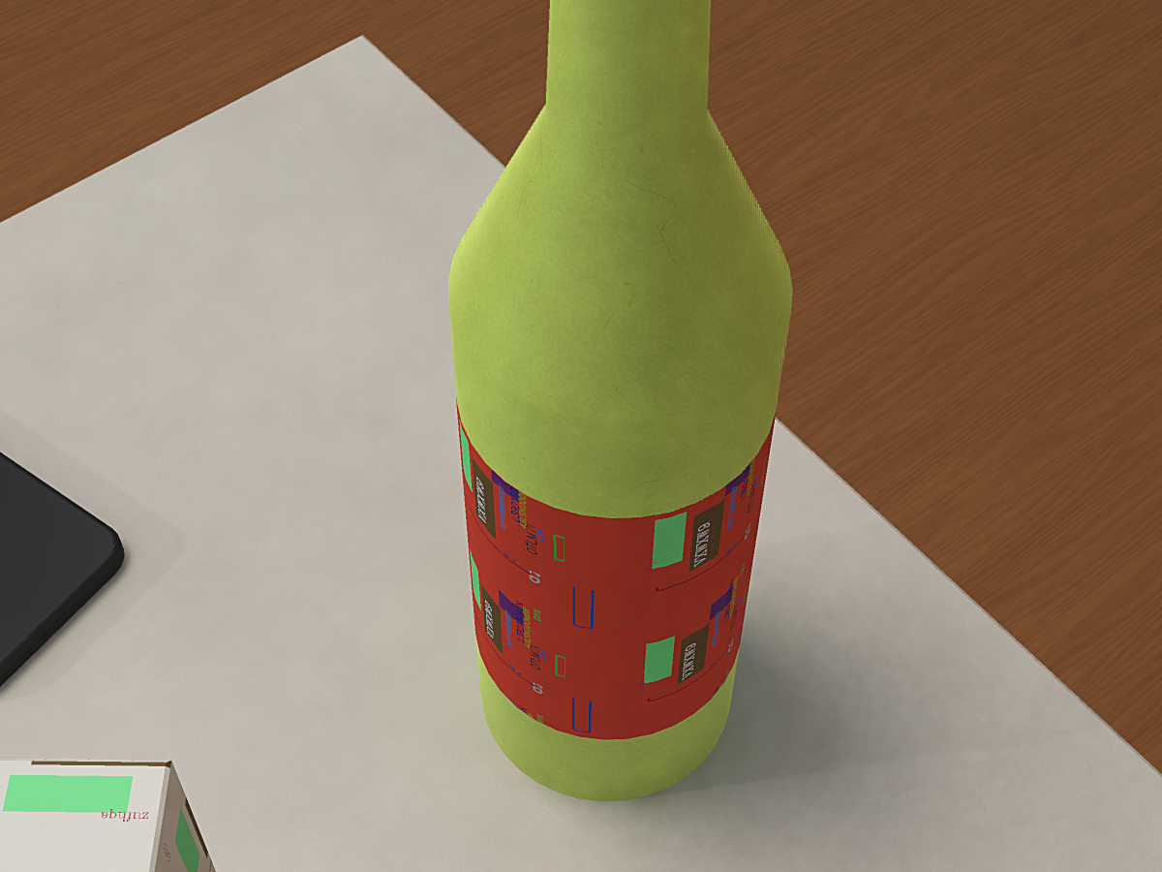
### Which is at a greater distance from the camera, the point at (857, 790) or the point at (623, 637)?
the point at (857, 790)

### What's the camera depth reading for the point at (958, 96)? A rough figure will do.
185 cm

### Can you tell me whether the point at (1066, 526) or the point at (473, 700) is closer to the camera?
the point at (473, 700)

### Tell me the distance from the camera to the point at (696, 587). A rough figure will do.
44 cm

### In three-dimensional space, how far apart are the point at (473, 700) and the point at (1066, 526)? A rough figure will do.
109 cm

